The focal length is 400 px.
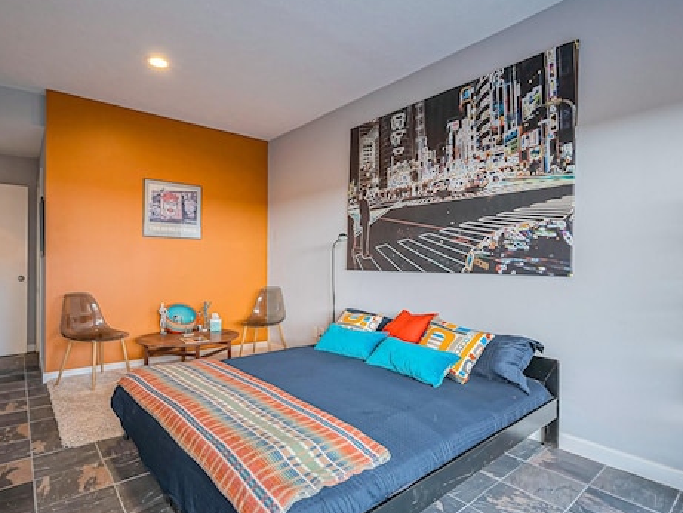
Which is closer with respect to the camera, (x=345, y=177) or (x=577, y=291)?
(x=577, y=291)

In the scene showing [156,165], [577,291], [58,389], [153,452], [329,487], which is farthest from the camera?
[156,165]

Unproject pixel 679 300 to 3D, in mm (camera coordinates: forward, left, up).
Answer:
(2131, -1805, -234)

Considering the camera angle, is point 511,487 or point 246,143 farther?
point 246,143

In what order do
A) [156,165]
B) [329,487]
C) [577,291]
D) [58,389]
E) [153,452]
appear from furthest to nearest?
[156,165] → [58,389] → [577,291] → [153,452] → [329,487]

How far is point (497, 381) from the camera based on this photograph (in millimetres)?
2540

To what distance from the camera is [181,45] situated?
9.95 ft

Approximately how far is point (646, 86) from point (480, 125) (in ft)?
3.25

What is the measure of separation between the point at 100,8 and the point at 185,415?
2.62 metres

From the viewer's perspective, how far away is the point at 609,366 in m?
2.39

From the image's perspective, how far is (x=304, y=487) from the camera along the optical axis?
52.4 inches

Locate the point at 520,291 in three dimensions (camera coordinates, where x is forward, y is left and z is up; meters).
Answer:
(2.79, -1.26, -0.25)

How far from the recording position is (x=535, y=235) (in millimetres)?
2662

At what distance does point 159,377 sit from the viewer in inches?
94.9

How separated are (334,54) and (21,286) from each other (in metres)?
4.79

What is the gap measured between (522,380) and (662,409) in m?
0.71

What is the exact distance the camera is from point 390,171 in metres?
3.68

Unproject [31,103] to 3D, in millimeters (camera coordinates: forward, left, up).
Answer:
(3837, 3029, 1499)

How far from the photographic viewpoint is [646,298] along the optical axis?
7.36ft

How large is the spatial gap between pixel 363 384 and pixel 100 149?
12.1 ft

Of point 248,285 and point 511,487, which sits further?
point 248,285

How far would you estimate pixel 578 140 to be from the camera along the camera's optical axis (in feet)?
8.22

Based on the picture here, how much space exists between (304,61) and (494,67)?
1500 millimetres
